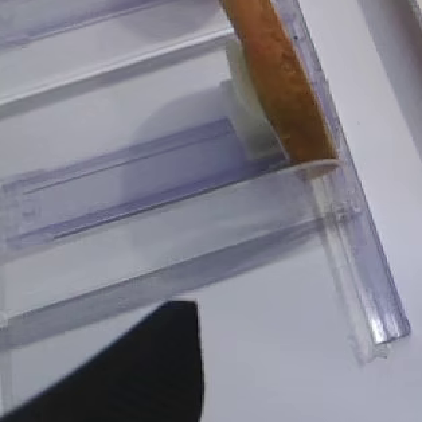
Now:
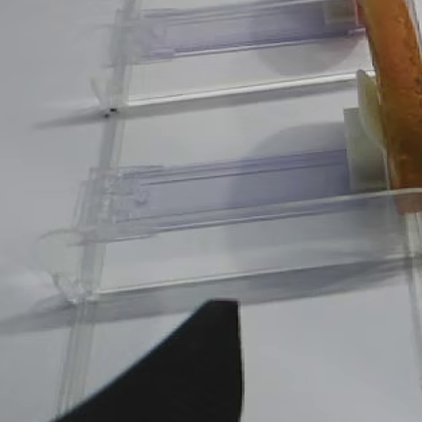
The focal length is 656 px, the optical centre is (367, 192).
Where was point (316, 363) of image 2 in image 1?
[246, 345]
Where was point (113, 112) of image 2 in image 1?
out of view
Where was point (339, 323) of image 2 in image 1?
[261, 300]
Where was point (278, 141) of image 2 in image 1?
[163, 119]
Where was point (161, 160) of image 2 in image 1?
[41, 163]
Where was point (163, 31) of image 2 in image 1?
[10, 13]
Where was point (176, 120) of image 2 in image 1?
[47, 114]
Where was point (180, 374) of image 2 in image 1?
on the gripper
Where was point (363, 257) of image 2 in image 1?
[274, 228]
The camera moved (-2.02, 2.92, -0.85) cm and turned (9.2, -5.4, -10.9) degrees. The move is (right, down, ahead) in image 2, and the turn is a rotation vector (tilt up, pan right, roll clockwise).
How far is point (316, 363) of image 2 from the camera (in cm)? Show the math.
Match in image 1: (246, 345)
Lens distortion: small
Without the rotation = (246, 345) rotated by (-9.2, 5.4, 10.9) degrees = (267, 436)
Shift in y = 436 − 363 = 73 px
Pixels from centre = 436 − 192 = 244 px
Depth = (focal length × move down − pixels from centre × move ahead) ÷ shift = (656 × 2.92 − 244 × (-0.85)) ÷ 73 = (1915.52 − (-207.4)) ÷ 73 = 2122.92 ÷ 73 = 29.1 cm
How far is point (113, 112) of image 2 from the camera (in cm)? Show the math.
Match in image 1: out of view, so can't triangulate
Depth ≈ 37.8 cm
